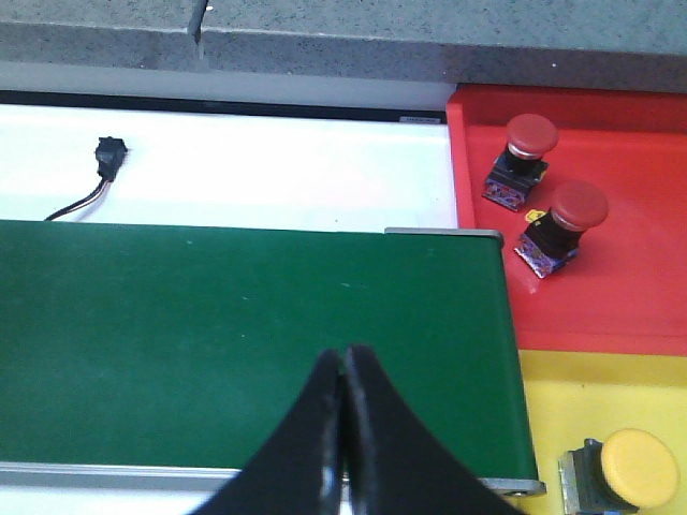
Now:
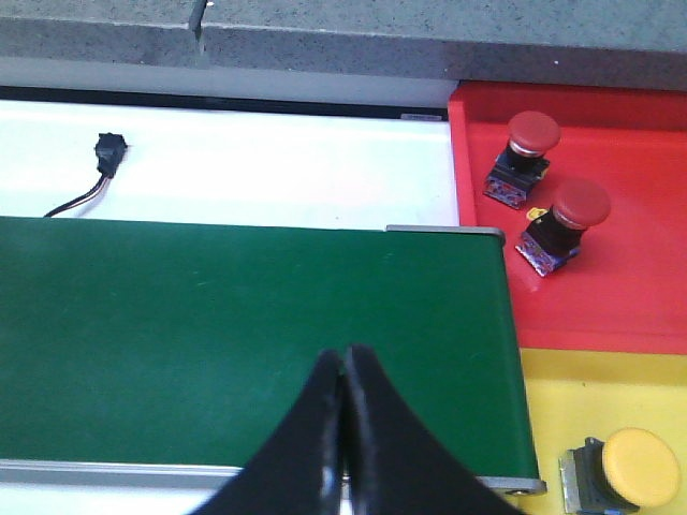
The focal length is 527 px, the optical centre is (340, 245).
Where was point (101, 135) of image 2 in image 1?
[101, 139]
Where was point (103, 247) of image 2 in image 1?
[103, 250]
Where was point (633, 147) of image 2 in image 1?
[632, 149]
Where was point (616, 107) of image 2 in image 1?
[614, 110]
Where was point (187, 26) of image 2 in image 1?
[186, 30]
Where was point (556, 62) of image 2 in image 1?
[554, 65]
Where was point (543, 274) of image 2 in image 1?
[542, 275]
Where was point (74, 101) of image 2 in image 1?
[74, 105]
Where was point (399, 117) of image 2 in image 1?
[398, 120]
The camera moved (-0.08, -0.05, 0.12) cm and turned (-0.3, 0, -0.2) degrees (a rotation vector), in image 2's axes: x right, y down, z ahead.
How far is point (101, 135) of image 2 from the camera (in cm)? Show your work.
In image 1: (101, 139)
Lens distortion: small
Corrected for the turn = (101, 139) rotated by (0.3, 0, 0.2) degrees = (101, 135)
Shift in x = 101 - 101 = 0 px, too small to triangulate
Estimated depth ~ 45.5 cm
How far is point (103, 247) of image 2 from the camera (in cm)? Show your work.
In image 1: (103, 250)
Lens distortion: small
Corrected for the turn = (103, 250) rotated by (0.3, 0, 0.2) degrees = (103, 246)
Shift in y = 246 - 247 = -1 px, too small to triangulate
Estimated depth ~ 33.2 cm
